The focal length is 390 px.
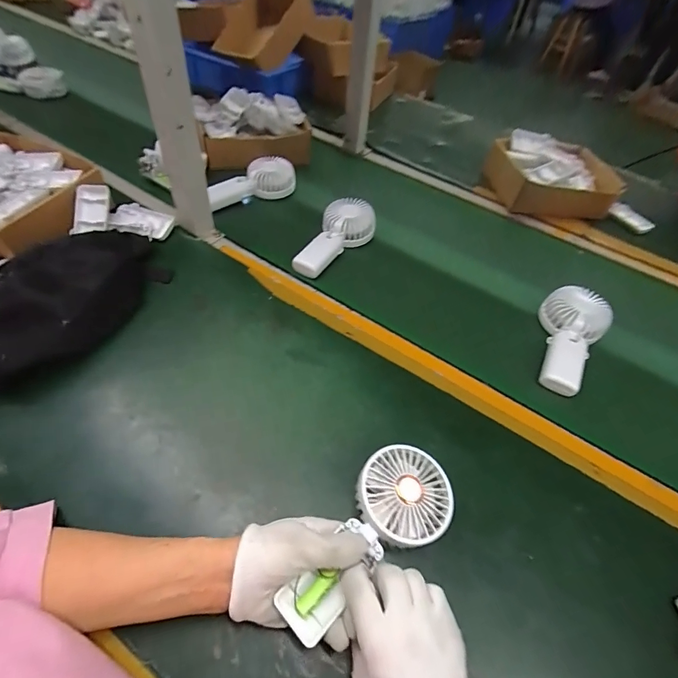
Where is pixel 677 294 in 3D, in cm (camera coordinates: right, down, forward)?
(58.1, -7.6, 66.1)

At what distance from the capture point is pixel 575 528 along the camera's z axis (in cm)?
39.1

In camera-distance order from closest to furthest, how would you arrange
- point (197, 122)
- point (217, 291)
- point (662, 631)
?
point (662, 631)
point (217, 291)
point (197, 122)

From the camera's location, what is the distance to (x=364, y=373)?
0.481m

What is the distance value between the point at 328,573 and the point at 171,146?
1.828ft

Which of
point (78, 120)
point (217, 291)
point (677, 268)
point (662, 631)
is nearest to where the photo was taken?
point (662, 631)

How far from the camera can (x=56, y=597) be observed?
278 mm

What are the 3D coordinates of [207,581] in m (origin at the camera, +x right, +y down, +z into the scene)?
(-0.102, 0.188, 0.299)

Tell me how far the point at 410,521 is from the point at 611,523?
0.727 feet

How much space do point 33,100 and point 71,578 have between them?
1028 mm

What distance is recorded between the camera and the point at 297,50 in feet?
3.043

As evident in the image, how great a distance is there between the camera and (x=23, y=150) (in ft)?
2.005

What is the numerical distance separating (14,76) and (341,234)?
0.845m

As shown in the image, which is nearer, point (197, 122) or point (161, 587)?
point (161, 587)

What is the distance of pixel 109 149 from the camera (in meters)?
0.883

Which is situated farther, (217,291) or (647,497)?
(217,291)

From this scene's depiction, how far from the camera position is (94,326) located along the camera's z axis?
0.461 metres

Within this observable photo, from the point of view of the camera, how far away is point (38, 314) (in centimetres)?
43.3

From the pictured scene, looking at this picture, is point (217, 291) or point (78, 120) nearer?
point (217, 291)

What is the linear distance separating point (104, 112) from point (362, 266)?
722 mm

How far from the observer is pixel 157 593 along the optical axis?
0.967ft

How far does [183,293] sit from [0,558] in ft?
1.114

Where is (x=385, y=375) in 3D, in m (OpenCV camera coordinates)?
(0.059, 0.046, 0.487)
